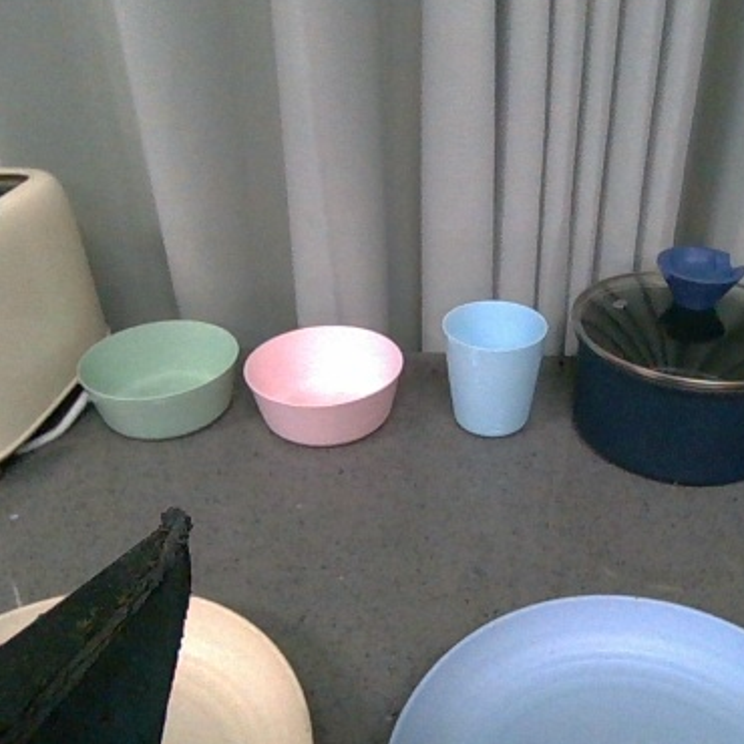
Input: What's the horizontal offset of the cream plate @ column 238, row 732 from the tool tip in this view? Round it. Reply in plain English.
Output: From here, 11 cm left.
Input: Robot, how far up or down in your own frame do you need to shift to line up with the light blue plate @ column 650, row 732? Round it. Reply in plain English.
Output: Around 27 cm down, I think.
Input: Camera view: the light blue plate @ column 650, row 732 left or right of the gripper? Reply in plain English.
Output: Right, as far as I can tell.
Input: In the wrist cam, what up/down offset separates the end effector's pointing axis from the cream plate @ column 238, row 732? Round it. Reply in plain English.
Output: Around 26 cm down, I think.
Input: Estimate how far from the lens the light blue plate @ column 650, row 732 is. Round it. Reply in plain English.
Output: Somewhere near 38 cm.
